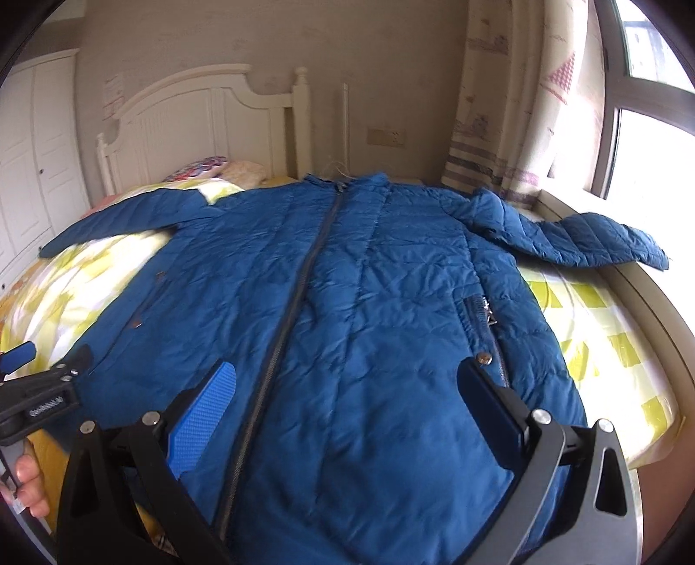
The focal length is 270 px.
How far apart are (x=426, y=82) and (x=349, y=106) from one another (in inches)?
15.08

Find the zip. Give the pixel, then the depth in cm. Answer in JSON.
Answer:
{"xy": [300, 296], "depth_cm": 26.5}

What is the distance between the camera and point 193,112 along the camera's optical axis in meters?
1.017

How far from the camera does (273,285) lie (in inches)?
10.89

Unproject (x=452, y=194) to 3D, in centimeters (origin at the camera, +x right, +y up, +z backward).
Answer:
(22.1, 19.3, -51.1)

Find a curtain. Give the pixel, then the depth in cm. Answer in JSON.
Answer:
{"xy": [513, 109], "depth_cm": 54.9}

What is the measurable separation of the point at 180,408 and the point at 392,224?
38.0 cm

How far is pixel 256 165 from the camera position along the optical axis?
1167 millimetres

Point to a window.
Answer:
(652, 131)

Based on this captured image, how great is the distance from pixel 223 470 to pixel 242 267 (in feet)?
0.751

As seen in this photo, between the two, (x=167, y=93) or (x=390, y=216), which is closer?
(x=390, y=216)

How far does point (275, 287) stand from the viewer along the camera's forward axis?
274 mm

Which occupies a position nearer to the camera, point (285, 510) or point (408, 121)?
point (285, 510)

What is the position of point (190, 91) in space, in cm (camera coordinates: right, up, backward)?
(-81.7, 101.7, -94.1)

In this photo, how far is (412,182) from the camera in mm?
1170

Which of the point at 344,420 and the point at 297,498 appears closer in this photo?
the point at 297,498

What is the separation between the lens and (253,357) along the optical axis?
0.201 meters

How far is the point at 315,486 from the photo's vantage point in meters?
0.118

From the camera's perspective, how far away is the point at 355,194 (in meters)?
0.504

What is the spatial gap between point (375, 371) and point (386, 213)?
31.6 cm
